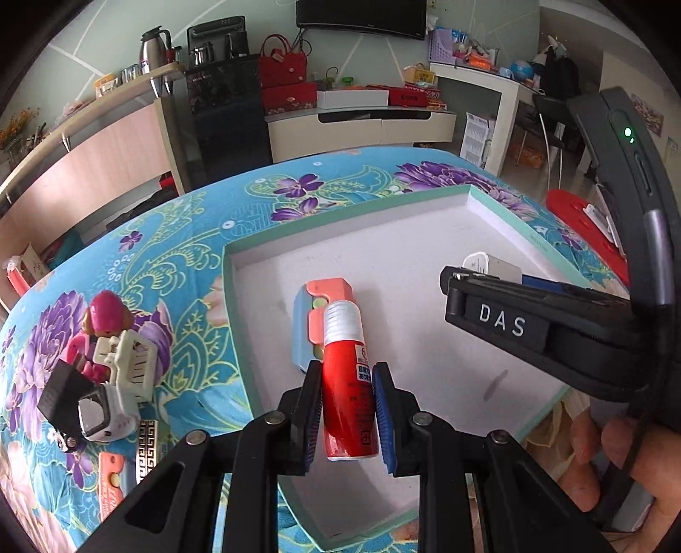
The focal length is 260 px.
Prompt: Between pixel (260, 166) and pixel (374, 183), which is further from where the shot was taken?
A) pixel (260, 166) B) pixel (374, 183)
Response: A) pixel (260, 166)

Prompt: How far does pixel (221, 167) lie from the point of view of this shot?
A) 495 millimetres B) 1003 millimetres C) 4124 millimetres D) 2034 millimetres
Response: B) 1003 millimetres

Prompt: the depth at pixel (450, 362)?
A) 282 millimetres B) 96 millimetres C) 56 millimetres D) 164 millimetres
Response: D) 164 millimetres

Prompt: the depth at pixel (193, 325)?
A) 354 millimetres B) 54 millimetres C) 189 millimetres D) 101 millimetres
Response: C) 189 millimetres

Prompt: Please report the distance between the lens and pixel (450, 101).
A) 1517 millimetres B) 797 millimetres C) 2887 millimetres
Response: A) 1517 millimetres

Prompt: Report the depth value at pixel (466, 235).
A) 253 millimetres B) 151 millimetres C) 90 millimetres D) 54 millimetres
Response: A) 253 millimetres

